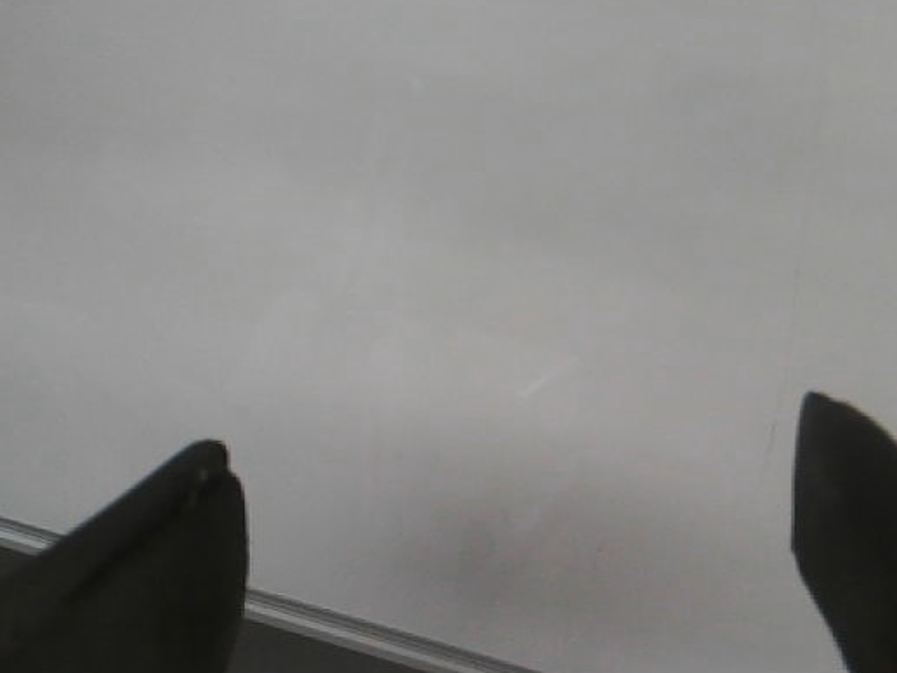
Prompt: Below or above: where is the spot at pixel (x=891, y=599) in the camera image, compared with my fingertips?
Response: below

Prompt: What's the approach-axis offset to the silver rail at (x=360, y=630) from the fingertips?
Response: 20.4 cm

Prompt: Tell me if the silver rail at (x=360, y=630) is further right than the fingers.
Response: no

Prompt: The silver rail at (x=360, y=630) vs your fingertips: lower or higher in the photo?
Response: lower

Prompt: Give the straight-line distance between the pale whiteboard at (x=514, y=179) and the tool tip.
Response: 19.5 cm

